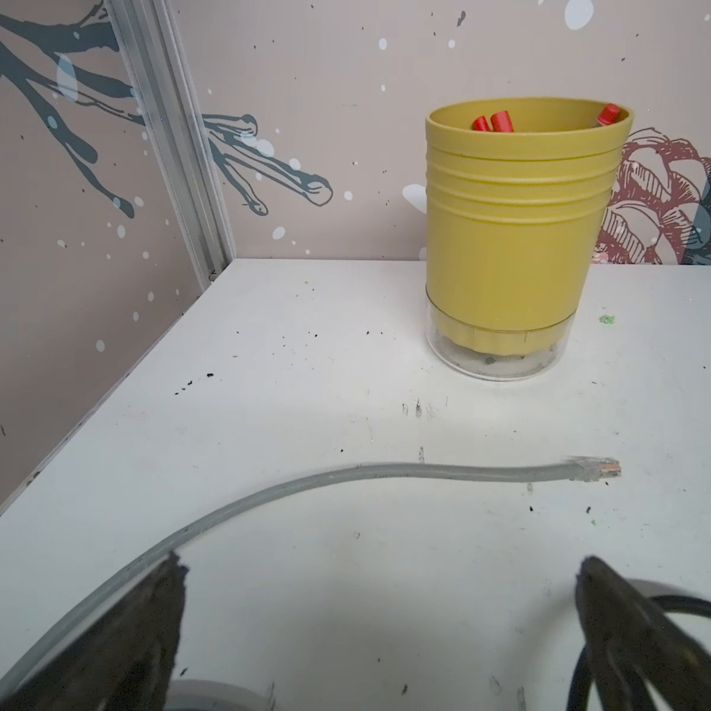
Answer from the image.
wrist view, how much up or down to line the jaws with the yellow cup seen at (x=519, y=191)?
Up 6.3 centimeters
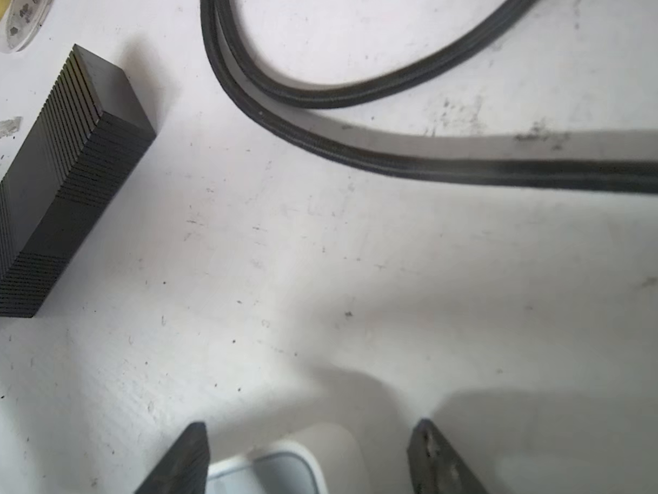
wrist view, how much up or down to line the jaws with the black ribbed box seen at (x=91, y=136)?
Up 4.8 centimeters
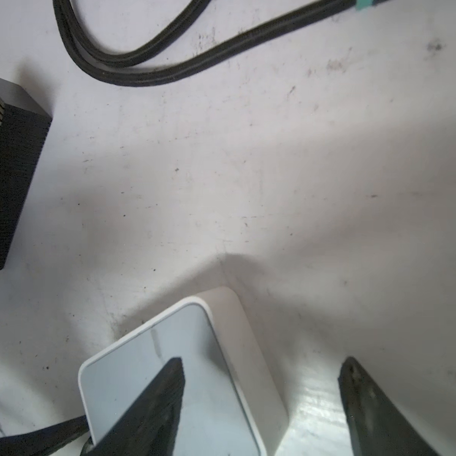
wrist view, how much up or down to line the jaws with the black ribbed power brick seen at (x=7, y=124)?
Up 6.5 centimeters
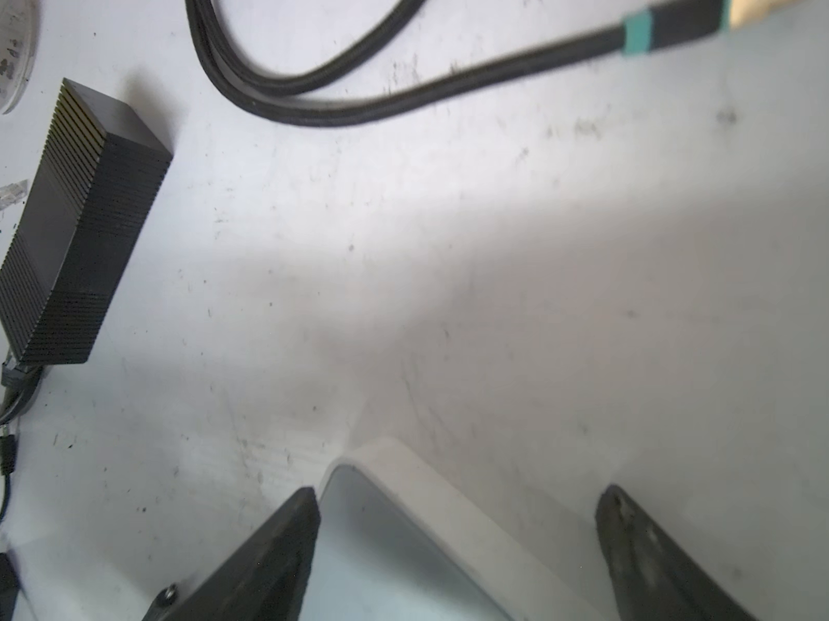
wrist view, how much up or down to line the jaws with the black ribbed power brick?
Up 7.0 centimeters
